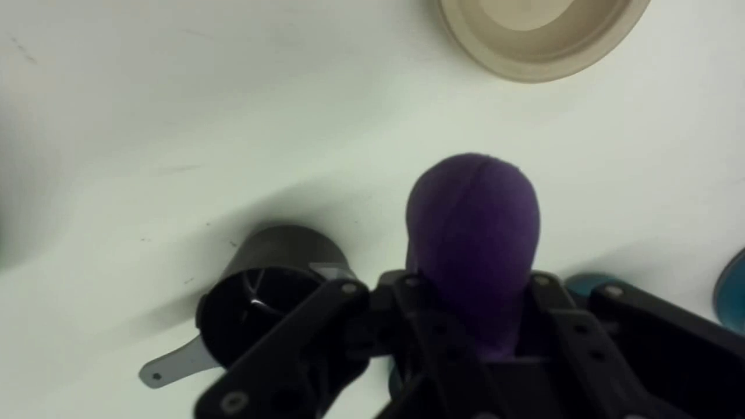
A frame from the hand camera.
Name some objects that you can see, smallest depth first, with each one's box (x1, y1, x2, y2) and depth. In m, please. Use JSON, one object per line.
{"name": "beige paper bowl", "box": [439, 0, 650, 83], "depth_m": 0.323}
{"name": "gray metal handle", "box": [139, 335, 221, 388], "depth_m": 0.349}
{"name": "black cup", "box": [196, 225, 349, 368], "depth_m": 0.371}

